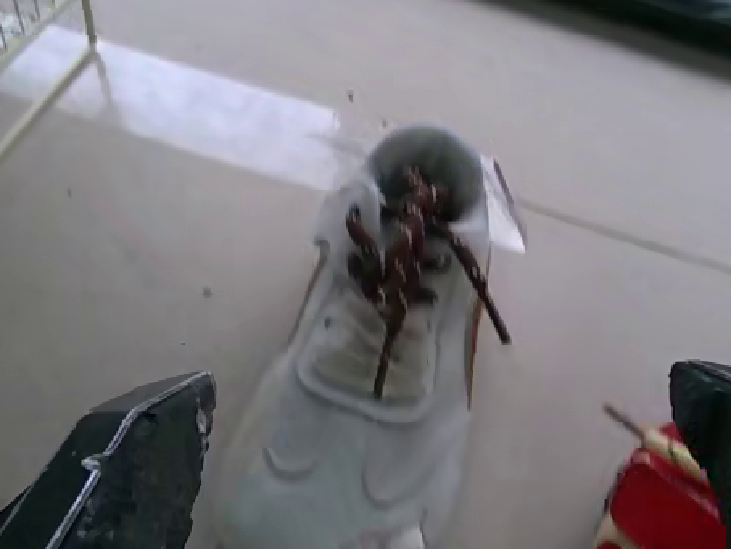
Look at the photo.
The range from the camera to the point at column 441, row 538 is 8.1 in.
The camera's distance to the point at column 23, row 506 comes out to 2.5 in.
The point at column 533, row 26 has a depth from the camera of 16.7 in.
